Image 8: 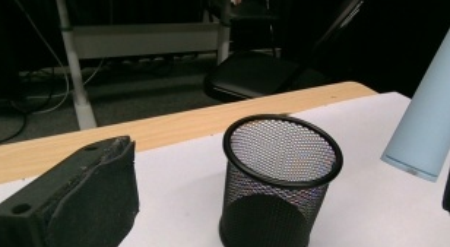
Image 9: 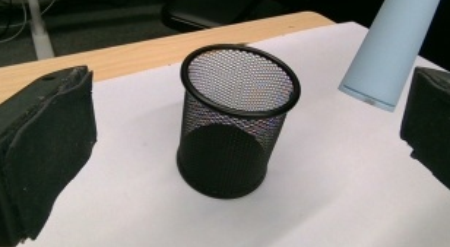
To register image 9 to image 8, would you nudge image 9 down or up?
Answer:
down
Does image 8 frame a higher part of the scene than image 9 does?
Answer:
yes
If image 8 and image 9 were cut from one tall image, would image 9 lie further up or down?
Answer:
down
